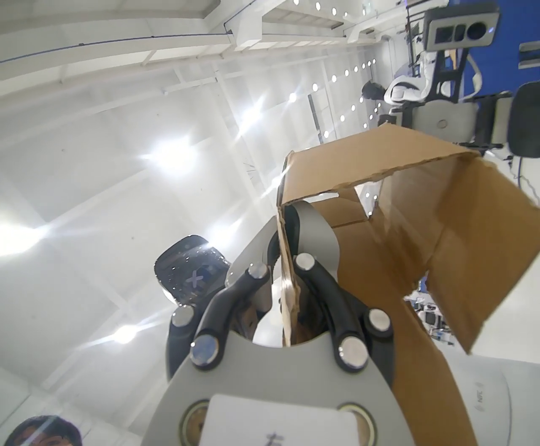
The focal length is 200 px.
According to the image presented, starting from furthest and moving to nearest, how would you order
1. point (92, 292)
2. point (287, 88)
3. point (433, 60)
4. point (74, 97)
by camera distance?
point (287, 88) → point (92, 292) → point (74, 97) → point (433, 60)

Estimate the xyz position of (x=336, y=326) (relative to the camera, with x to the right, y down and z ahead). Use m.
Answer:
(0.020, 0.037, 0.067)

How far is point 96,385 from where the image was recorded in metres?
3.317

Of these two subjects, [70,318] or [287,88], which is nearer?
[70,318]

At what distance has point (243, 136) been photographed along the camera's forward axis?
15.130 ft

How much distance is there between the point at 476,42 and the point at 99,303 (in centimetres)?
506.6

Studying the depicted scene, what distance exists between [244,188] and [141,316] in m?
3.381

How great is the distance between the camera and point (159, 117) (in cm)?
364.0

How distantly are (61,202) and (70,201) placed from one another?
4.95 inches

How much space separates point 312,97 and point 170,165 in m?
4.403

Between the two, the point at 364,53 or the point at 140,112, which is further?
the point at 364,53

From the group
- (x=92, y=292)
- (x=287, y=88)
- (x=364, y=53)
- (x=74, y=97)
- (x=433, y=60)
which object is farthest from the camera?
(x=364, y=53)

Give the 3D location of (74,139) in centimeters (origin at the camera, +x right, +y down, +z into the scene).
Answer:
(-325.9, -121.1, 297.5)

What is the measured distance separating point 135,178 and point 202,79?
2.368 m

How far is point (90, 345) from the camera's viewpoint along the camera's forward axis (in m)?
3.296

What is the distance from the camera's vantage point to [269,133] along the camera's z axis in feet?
16.515

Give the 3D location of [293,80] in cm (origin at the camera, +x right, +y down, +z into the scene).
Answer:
(43.3, -360.2, 537.6)

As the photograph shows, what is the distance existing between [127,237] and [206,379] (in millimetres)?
4517

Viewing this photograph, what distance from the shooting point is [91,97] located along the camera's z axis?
3015mm

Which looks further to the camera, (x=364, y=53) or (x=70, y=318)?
(x=364, y=53)

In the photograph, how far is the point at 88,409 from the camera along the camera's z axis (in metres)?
3.212

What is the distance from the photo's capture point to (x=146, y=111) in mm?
3503

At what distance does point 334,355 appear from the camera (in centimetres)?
6.1
